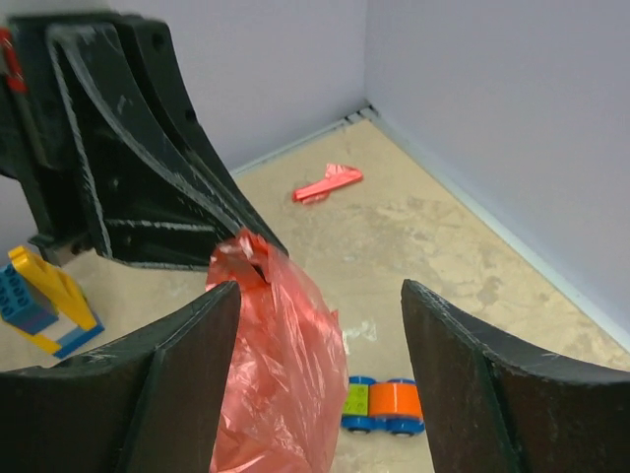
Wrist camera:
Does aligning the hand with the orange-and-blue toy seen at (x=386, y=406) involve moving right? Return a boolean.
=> True
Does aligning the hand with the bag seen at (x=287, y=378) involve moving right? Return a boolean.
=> False
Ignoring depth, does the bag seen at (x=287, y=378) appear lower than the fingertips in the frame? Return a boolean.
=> True
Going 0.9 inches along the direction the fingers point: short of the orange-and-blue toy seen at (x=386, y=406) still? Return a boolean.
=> True
